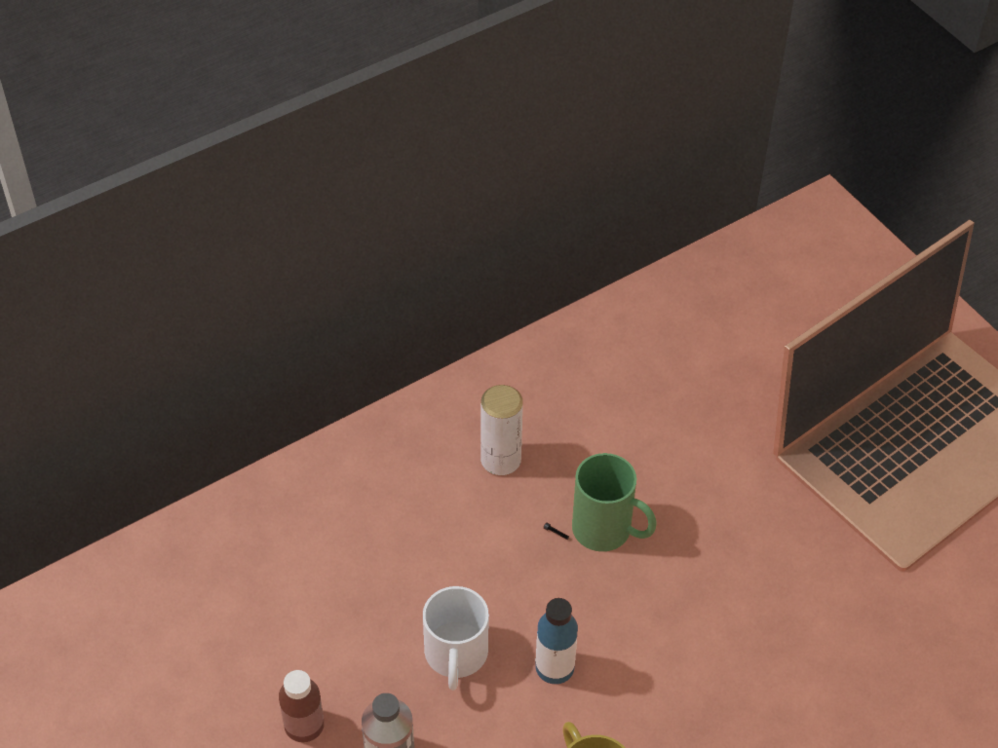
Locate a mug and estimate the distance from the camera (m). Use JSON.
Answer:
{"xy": [606, 517], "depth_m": 2.172}

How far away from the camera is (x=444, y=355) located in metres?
2.675

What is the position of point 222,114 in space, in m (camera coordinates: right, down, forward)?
(-0.576, -0.541, 3.660)

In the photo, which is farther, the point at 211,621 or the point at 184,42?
the point at 184,42

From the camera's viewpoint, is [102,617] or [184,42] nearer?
[102,617]

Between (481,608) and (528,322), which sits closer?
(481,608)

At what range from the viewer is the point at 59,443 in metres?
2.303

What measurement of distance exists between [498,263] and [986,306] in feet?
3.959

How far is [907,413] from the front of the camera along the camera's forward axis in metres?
2.357

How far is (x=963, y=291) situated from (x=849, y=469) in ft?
3.917

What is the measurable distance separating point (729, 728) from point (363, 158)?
0.846 meters

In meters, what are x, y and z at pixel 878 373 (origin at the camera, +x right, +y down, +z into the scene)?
(0.512, -0.001, 2.369)

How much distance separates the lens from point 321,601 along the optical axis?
218.5cm

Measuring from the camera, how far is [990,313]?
334.3cm

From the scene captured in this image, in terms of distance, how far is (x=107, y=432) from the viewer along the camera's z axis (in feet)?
7.688

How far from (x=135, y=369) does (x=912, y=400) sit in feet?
3.396

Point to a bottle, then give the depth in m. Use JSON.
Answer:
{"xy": [387, 724], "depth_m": 1.965}

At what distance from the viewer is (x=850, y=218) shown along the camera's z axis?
2.595m

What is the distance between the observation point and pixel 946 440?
2.330m
